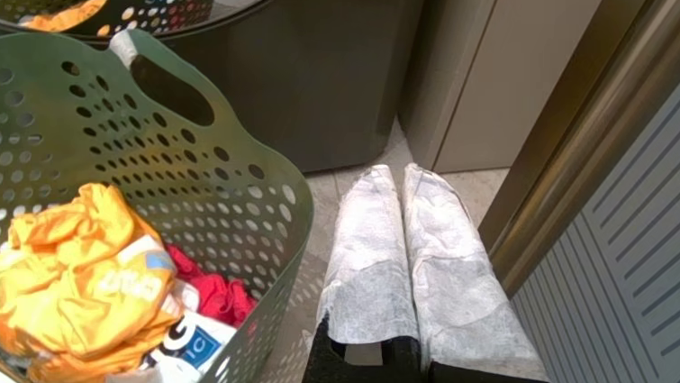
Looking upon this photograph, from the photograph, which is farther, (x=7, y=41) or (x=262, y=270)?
(x=262, y=270)

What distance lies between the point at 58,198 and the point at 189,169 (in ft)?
0.73

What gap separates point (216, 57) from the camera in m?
0.67

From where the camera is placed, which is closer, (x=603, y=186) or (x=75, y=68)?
(x=603, y=186)

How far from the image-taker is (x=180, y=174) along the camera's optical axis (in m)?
0.64

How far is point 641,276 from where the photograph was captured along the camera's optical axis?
0.31 metres

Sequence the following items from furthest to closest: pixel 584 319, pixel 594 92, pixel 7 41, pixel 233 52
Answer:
pixel 233 52 → pixel 7 41 → pixel 584 319 → pixel 594 92

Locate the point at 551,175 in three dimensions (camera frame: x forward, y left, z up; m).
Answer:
(0.352, -0.128, 0.010)

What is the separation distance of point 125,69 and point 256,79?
0.18 meters

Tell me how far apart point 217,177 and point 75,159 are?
0.22 m

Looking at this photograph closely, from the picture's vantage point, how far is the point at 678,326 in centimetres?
28.6

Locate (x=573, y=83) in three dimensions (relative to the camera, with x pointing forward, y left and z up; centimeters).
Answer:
(32.2, -12.9, 6.0)

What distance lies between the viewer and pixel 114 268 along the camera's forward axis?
0.65 m

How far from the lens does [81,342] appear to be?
609mm

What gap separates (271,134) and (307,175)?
126 mm

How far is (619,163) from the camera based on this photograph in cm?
33.0

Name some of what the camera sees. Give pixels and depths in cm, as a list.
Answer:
- grey washer [312,61]: 71.1 cm
- clothes [86,285]: 63.7 cm
- green laundry basket [70,123]: 67.3 cm

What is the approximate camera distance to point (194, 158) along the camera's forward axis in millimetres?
604
